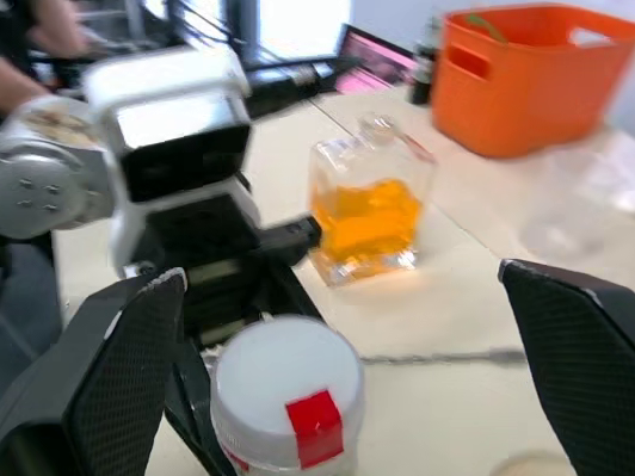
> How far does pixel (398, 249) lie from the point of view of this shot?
Pixel (398, 249) has a depth from the camera of 16.5 inches.
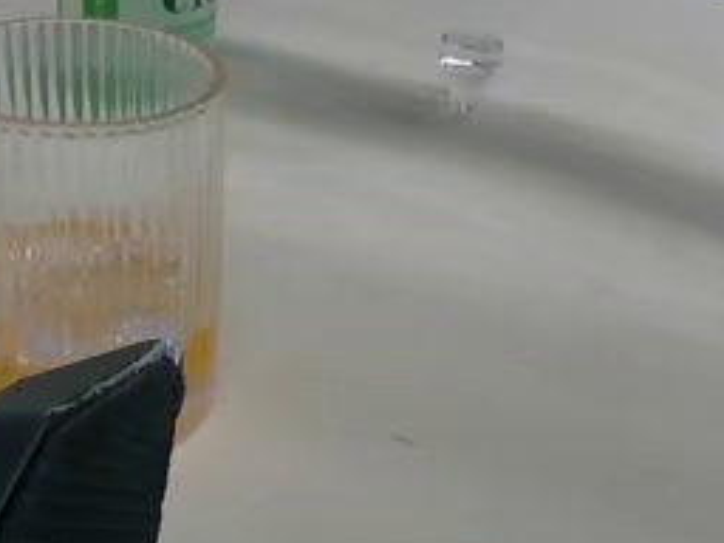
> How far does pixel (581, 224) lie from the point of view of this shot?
Pixel (581, 224) has a depth from the camera of 16.6 inches.
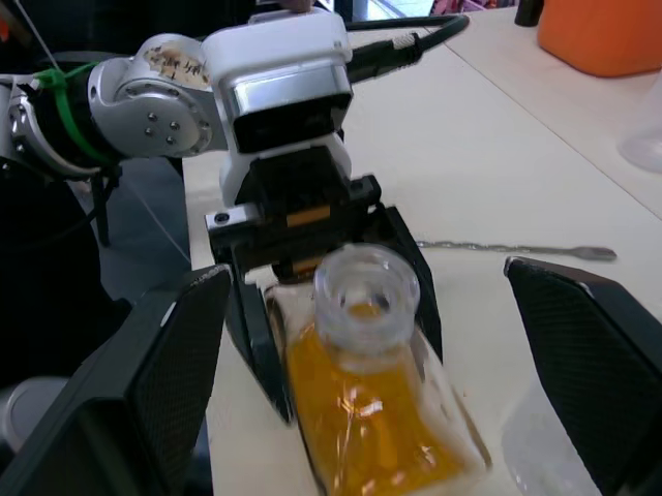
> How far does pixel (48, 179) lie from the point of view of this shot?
Pixel (48, 179) has a depth from the camera of 10.4 inches.
